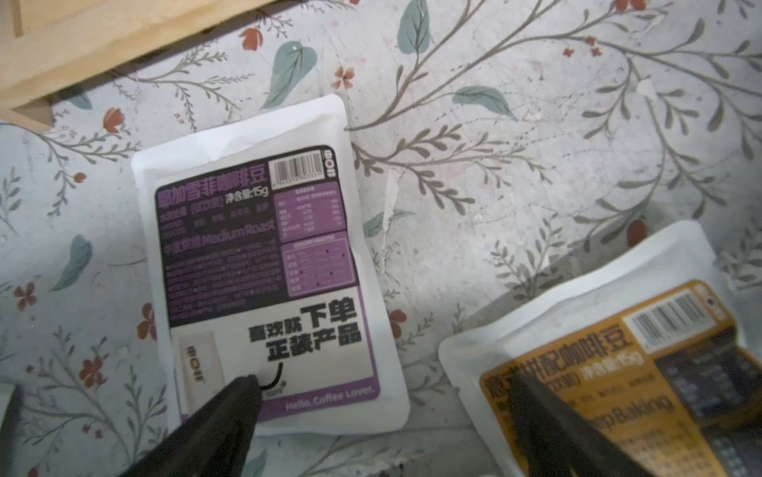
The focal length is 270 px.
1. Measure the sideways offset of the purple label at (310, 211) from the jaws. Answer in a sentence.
The sideways correction needed to align the end effector with the purple label at (310, 211) is 2.7 cm to the left.
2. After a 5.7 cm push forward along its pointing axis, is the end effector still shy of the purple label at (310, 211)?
no
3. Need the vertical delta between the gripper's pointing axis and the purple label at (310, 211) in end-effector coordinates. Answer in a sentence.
From the hand camera's perspective, the purple label at (310, 211) is offset from the gripper centerline by 5.0 cm up.
